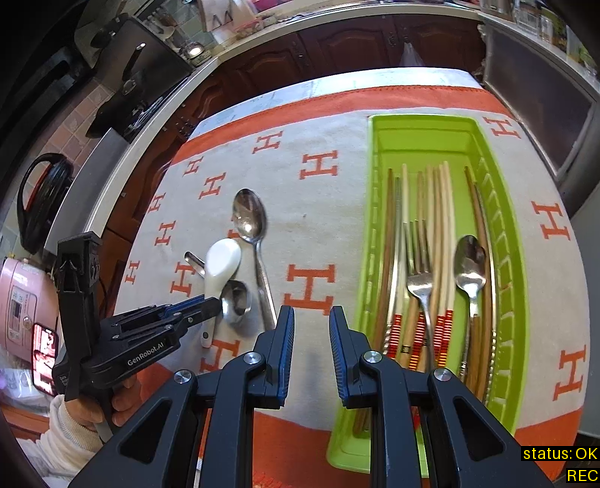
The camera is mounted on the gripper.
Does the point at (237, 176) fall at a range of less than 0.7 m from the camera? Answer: Yep.
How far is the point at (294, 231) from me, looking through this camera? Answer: I'd say 0.234 m.
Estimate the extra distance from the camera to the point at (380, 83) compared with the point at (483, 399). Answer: I'd say 0.204 m.
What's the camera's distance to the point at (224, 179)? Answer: 0.320 m from the camera.
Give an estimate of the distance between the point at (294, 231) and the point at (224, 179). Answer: It's about 0.170 m.
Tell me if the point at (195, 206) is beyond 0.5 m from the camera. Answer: Nope.
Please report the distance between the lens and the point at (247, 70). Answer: Roughly 0.716 m from the viewpoint.
